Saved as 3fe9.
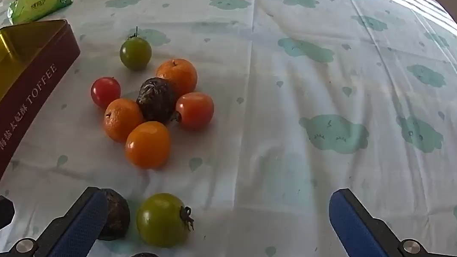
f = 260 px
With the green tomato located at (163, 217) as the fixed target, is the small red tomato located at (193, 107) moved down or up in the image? Down.
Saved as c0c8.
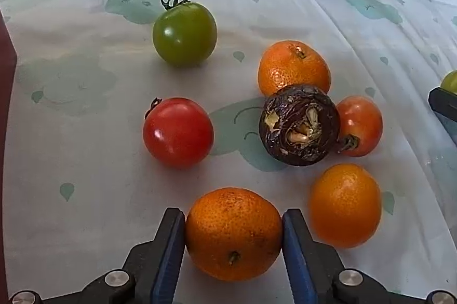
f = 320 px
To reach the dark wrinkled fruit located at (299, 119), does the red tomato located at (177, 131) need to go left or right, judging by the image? Right.
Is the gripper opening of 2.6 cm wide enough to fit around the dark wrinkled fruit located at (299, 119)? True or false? False.
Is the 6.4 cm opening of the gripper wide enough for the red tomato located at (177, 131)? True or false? True.
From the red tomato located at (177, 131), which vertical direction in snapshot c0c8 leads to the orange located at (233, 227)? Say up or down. Down.
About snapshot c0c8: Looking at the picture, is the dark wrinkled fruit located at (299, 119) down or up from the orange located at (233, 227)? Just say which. Up.
